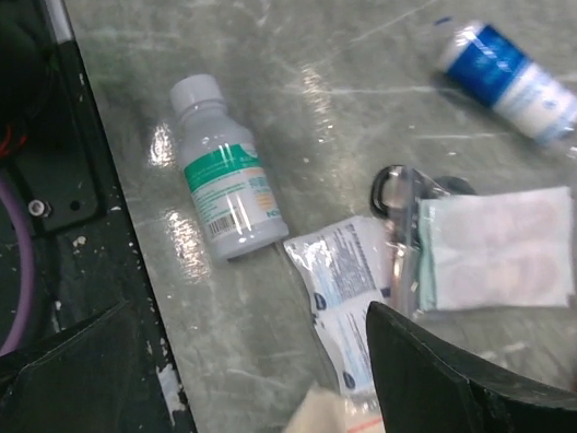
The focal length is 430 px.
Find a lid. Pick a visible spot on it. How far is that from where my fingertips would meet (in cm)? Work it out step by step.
Where the fingertips would meet: pixel (251, 313), depth: about 14.9 cm
Lid: pixel (193, 90), depth: about 23.6 cm
Forward = object depth - fingertip depth = 23.6 - 14.9 = 8.7 cm
Right of the fingertips: about -3.5 cm
Down from the fingertips: about -11.2 cm
Straight-line distance = sqrt(forward^2 + right^2 + down^2) = sqrt(8.7^2 + (-3.5)^2 + (-11.2)^2) = 14.6 cm
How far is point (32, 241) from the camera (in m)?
0.255
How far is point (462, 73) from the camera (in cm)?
24.4
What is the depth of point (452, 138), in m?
0.264
